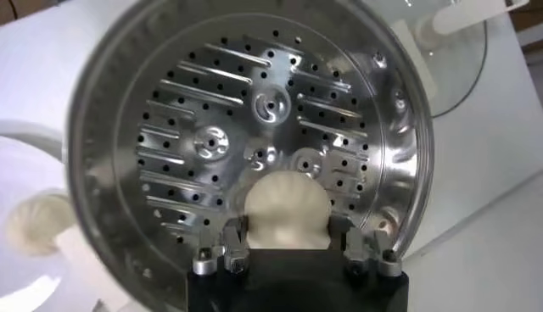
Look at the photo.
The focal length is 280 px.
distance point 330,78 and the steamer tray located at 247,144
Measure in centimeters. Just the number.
11

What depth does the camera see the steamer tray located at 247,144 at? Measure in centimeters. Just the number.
29

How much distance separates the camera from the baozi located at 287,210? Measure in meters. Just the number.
0.23

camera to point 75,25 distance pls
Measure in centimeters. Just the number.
39

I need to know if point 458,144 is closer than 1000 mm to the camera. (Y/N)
Y

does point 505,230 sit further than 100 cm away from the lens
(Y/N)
N

